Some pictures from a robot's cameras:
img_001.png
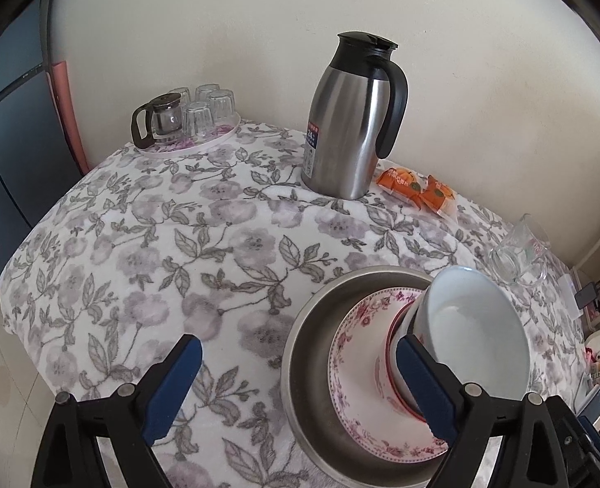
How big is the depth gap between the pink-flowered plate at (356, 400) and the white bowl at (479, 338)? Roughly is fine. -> 4 cm.
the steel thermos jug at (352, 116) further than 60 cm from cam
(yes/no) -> No.
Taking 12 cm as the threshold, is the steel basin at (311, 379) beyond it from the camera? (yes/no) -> Yes.
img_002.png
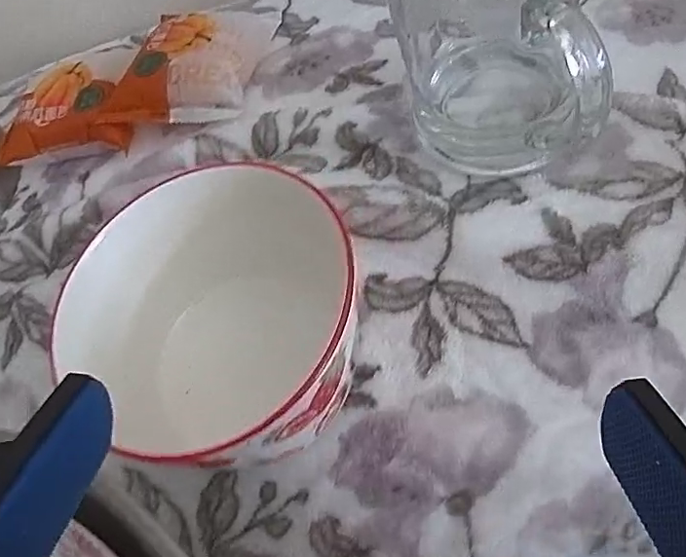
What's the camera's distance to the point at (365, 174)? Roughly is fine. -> 28 cm.
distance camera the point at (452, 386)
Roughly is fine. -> 22 cm.
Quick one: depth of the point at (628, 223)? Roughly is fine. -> 23 cm.
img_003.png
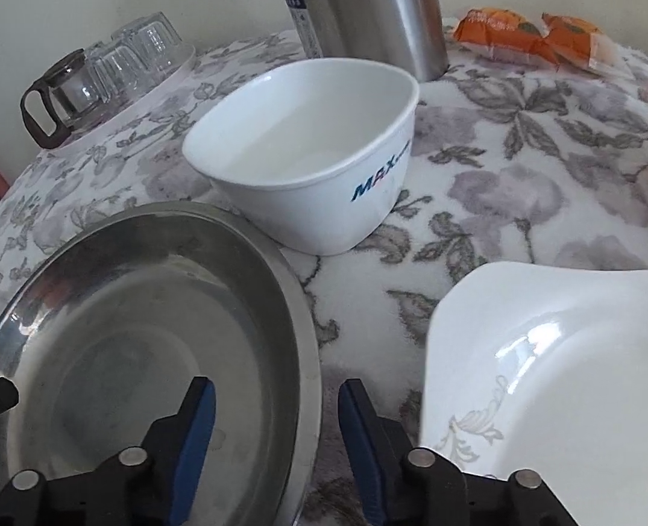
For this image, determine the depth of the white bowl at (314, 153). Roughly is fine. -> 23 cm.
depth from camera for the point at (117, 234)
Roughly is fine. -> 20 cm.
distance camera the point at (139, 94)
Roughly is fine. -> 40 cm.
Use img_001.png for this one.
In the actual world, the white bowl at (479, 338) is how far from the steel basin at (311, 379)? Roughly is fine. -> 15 cm.
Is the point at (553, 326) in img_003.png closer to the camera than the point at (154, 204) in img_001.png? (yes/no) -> Yes.
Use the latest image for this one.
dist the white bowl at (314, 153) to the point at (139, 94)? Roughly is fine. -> 32 cm.
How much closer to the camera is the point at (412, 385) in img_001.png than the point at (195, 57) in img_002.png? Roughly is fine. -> 22 cm.
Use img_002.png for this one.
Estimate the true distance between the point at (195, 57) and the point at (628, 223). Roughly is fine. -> 24 cm.
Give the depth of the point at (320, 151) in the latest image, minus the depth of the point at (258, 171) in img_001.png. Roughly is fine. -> -22 cm.
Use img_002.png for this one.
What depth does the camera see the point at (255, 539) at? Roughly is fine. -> 20 cm.
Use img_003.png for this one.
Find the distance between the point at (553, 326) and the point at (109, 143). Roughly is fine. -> 45 cm.
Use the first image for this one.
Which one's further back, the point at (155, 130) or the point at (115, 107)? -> The point at (115, 107).
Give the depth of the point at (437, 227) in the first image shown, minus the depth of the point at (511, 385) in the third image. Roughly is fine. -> 26 cm.
